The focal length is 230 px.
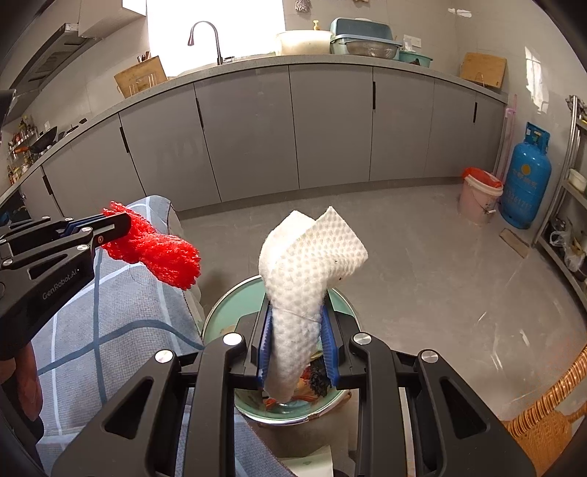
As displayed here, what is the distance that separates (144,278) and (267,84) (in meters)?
0.936

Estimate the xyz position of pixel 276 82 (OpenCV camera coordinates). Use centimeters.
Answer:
(-7.8, -69.3, 81.5)

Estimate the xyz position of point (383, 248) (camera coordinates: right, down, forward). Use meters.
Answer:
(0.386, 0.030, 0.927)

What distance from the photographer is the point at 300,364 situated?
0.311ft

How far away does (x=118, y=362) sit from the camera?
144 millimetres

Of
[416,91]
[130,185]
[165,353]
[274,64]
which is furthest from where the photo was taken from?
[130,185]

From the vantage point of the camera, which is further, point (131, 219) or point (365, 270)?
point (365, 270)

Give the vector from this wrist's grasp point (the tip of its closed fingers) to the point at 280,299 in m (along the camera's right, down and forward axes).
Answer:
(-0.007, -0.010, -0.029)

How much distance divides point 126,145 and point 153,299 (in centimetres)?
108.1

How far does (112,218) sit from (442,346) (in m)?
0.834

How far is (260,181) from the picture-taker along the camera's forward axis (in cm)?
113.0

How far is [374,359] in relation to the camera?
0.209 feet

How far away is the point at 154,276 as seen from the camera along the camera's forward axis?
249 mm

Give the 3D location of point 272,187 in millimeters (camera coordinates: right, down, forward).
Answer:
(-116, -280, 1164)

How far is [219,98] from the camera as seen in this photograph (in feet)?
2.681

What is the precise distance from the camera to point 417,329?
0.628m

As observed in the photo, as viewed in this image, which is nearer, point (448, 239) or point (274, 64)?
point (274, 64)

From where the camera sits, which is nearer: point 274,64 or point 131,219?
point 131,219

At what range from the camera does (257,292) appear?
0.351 meters

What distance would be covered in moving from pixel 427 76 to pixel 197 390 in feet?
4.603

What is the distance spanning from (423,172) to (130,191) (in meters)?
1.754

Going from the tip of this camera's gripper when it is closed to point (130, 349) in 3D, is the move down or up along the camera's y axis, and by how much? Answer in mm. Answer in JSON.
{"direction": "down", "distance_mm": 67}

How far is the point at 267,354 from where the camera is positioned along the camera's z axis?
0.083 meters

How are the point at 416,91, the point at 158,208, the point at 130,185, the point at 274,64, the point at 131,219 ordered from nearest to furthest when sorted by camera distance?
the point at 131,219
the point at 158,208
the point at 274,64
the point at 416,91
the point at 130,185

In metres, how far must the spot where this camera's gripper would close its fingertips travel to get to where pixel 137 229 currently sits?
0.129

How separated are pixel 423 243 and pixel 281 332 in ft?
3.353

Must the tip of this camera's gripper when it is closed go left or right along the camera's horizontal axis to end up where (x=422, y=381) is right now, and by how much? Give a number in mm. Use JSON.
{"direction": "right", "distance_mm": 39}
